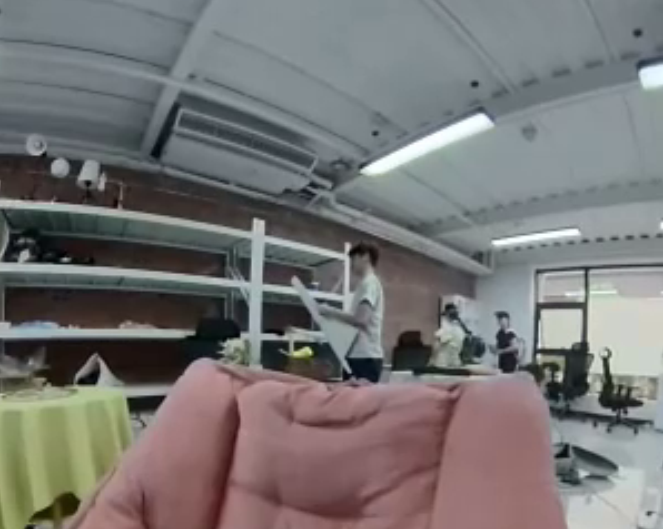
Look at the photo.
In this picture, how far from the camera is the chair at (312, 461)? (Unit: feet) 1.4 ft
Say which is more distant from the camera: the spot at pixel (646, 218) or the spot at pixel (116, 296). the spot at pixel (646, 218)
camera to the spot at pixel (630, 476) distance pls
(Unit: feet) 5.6 ft
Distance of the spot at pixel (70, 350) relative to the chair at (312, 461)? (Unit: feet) 9.0 ft
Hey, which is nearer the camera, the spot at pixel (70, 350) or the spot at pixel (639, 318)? the spot at pixel (70, 350)
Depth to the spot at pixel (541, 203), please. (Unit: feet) 12.5 ft
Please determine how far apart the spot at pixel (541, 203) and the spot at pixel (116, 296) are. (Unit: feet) 14.9 ft
